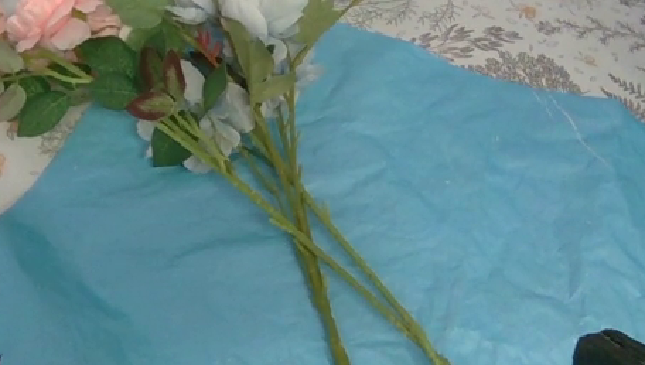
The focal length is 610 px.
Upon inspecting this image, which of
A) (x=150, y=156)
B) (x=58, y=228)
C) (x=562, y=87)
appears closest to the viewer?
(x=58, y=228)

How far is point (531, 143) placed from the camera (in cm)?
45.2

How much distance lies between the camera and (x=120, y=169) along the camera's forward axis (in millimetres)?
390

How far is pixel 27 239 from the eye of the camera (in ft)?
1.132

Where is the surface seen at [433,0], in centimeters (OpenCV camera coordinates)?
(9.5, -15.7, 52.7)

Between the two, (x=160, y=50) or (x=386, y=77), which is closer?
(x=160, y=50)

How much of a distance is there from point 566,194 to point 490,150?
58 millimetres

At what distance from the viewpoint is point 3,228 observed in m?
0.335

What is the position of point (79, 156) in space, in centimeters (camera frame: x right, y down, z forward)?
(-15.9, -1.7, 39.0)

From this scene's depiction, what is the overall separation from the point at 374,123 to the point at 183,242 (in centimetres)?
16.1

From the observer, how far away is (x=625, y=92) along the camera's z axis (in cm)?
50.4

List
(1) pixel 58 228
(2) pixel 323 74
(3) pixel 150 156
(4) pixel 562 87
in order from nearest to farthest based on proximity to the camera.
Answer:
(1) pixel 58 228
(3) pixel 150 156
(2) pixel 323 74
(4) pixel 562 87

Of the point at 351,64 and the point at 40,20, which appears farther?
the point at 351,64

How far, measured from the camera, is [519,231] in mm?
414

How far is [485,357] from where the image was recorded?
1.198 feet

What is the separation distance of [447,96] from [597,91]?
0.422 feet

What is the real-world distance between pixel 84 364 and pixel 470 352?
21.3 centimetres

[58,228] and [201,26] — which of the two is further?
[201,26]

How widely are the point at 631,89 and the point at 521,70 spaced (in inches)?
3.58

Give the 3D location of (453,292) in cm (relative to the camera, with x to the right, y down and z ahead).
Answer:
(7.8, 6.6, 38.3)

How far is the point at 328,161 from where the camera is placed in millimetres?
419

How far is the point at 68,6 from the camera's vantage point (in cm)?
37.1

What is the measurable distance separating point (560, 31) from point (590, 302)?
24.7cm
